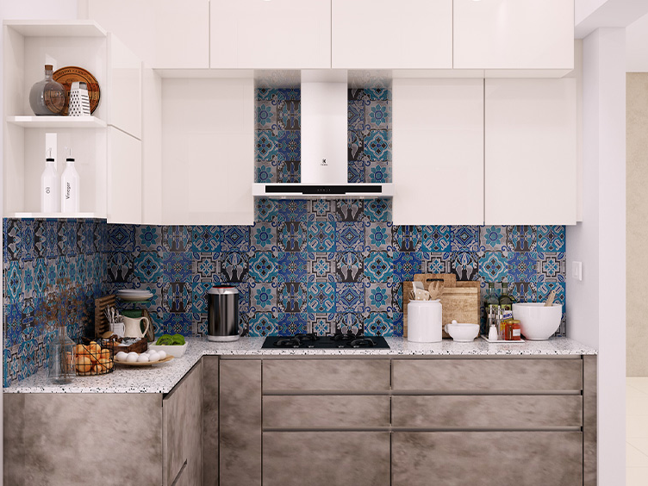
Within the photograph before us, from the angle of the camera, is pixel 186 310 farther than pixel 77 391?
Yes

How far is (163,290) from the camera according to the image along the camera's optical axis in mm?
3526

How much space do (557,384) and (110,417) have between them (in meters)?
2.16

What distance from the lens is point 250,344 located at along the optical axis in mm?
3228

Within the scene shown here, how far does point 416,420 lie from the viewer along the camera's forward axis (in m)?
3.01

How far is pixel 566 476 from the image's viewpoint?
9.91ft

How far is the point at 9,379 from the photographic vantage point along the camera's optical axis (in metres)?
2.35

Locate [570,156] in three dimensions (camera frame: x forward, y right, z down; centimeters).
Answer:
(324, 135, -47)

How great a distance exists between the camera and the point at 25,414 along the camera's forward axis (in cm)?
231

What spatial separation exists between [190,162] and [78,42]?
36.0 inches

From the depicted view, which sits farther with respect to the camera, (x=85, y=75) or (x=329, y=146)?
(x=329, y=146)

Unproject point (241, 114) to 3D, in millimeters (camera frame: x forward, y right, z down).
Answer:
(3220, -449, -703)

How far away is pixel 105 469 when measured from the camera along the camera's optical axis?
2276 mm

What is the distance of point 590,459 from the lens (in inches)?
119

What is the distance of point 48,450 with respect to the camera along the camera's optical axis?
2296 mm

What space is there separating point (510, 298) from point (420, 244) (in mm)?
623

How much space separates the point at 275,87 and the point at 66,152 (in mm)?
1416

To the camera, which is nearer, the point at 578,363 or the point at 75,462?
the point at 75,462

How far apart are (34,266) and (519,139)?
2499 millimetres

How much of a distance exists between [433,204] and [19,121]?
2026 mm

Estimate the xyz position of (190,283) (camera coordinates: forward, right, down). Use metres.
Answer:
(3.53, -0.80, 0.24)
